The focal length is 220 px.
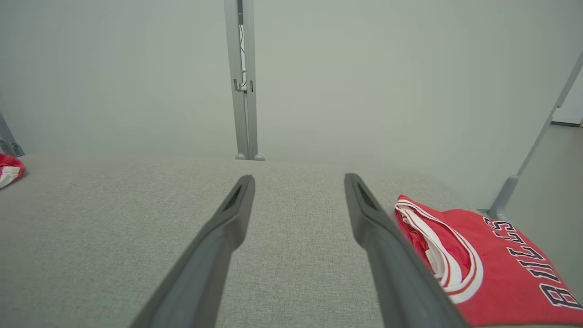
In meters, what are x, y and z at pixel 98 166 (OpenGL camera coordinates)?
(-0.402, -0.007, -0.460)

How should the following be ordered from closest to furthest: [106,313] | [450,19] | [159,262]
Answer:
1. [106,313]
2. [159,262]
3. [450,19]

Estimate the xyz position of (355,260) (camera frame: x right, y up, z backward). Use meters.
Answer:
(0.081, -0.123, -0.284)

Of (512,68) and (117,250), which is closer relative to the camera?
(117,250)

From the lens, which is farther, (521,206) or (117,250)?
(521,206)

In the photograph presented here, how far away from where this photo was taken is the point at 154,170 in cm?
45.7

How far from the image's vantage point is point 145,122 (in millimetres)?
806

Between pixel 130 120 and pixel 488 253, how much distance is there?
1.026m

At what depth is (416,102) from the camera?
2.339 feet

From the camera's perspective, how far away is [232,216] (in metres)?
0.083

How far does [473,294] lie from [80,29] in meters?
1.114

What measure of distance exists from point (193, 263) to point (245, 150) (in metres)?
0.786

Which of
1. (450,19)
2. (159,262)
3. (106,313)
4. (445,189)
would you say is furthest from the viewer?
(450,19)

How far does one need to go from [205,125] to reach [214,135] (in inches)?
1.95

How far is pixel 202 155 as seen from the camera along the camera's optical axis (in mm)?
853

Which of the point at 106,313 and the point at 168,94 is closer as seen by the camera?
the point at 106,313

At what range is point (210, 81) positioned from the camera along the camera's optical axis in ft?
2.373

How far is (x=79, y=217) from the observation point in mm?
322

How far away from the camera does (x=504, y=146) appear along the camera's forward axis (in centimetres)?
75.9

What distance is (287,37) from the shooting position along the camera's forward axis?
0.651m

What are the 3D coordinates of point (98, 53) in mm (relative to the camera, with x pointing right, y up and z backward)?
(-627, 357, -706)

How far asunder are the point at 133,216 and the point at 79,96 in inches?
29.90

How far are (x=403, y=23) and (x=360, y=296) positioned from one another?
693 millimetres
